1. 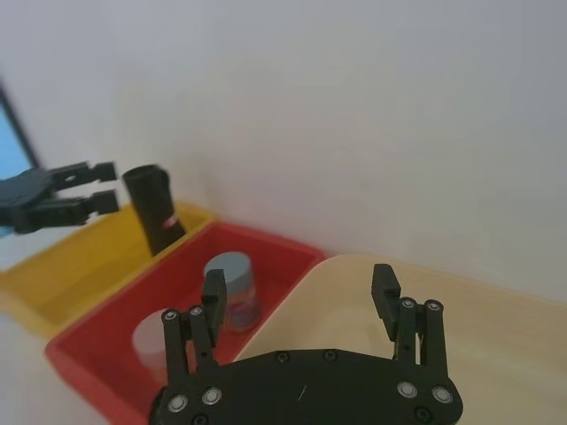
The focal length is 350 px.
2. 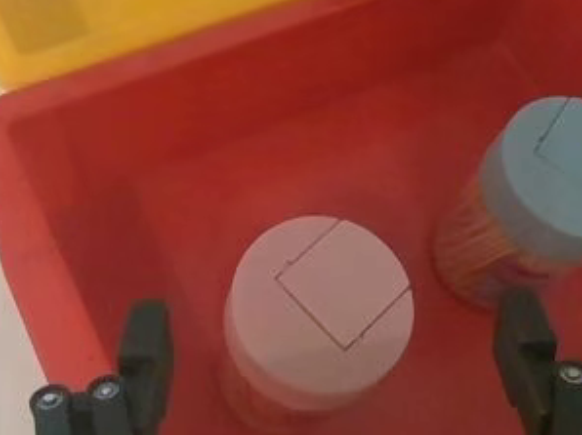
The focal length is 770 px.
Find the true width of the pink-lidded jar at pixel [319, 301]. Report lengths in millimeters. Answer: 48
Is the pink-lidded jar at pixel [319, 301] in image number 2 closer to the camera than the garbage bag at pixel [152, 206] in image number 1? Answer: yes
